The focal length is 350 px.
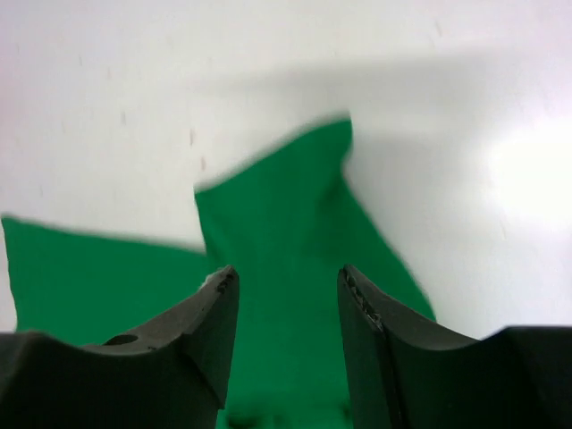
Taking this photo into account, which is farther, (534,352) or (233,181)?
(233,181)

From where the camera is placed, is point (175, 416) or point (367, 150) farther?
point (367, 150)

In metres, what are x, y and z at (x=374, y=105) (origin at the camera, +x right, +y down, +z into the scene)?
(0.062, -0.082, 0.256)

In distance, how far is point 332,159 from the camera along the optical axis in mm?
274

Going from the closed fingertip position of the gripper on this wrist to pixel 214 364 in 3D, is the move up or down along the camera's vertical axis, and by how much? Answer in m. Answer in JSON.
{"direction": "down", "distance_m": 0.019}

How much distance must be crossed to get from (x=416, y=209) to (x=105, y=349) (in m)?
0.23

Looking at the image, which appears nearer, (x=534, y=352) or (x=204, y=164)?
(x=534, y=352)

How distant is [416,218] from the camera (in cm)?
26.0

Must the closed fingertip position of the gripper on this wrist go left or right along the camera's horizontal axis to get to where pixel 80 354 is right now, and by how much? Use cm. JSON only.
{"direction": "left", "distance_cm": 2.3}

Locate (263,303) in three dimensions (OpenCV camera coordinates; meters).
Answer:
(-0.025, 0.081, 0.328)

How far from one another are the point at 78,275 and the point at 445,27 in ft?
1.55

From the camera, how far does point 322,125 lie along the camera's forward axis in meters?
0.28

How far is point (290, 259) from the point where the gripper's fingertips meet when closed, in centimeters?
15.8

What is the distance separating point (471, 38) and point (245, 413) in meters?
0.39

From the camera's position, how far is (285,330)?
0.32 m

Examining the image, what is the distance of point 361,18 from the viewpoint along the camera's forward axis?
0.25 metres

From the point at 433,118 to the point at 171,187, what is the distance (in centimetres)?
24.7

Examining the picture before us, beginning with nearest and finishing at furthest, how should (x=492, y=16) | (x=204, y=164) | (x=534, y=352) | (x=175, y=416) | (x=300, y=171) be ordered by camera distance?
(x=534, y=352) → (x=175, y=416) → (x=492, y=16) → (x=300, y=171) → (x=204, y=164)

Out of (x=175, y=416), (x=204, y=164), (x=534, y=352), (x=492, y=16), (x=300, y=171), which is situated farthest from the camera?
(x=204, y=164)

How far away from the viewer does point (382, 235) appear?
10.71 inches

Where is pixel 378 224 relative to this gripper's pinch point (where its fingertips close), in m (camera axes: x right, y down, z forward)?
(0.070, -0.017, 0.123)

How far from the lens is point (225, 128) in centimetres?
31.1

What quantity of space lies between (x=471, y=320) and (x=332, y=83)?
20.5 centimetres

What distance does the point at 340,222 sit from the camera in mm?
282

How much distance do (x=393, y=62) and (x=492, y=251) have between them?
149 mm

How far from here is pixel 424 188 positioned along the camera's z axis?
0.831ft

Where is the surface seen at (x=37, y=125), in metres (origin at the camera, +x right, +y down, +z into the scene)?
(-0.304, -0.110, 0.419)
